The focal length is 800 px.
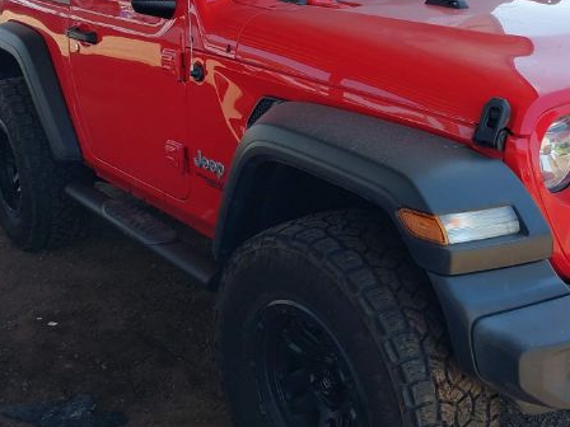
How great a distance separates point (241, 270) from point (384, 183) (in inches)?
25.9

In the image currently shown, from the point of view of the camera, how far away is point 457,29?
2.37 m

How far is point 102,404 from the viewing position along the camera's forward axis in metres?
3.28

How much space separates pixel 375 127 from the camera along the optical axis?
2.16m

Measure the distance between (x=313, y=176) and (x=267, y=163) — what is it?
7.4 inches

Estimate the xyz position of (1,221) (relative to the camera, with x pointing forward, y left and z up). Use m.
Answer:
(4.84, 1.61, -0.04)

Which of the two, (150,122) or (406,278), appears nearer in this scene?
(406,278)

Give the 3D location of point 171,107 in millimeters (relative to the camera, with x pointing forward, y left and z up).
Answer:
(3124, 434, 411)

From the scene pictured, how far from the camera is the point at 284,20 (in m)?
2.60

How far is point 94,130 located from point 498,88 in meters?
2.32

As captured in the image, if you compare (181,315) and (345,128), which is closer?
(345,128)

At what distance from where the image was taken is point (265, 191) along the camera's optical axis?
104 inches

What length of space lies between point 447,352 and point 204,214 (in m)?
1.34

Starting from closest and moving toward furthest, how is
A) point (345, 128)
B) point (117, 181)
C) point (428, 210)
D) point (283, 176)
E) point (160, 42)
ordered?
point (428, 210), point (345, 128), point (283, 176), point (160, 42), point (117, 181)

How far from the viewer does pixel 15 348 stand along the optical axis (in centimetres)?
374

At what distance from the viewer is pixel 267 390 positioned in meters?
2.58

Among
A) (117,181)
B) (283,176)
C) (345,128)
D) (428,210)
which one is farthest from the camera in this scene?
(117,181)

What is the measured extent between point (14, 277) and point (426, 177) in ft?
10.2

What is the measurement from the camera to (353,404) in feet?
7.38

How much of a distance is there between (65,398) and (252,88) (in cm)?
151

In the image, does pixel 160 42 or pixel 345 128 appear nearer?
pixel 345 128

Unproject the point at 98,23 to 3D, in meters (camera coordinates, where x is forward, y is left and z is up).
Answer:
(3.50, 0.80, 0.82)

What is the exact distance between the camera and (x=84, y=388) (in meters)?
3.40
